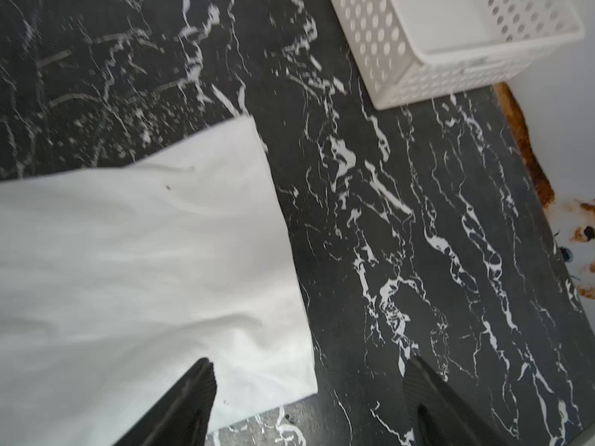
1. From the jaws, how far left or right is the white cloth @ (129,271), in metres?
0.146 metres left.
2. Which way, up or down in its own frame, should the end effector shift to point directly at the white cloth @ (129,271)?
Down.
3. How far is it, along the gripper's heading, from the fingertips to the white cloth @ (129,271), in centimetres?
9.9 centimetres.
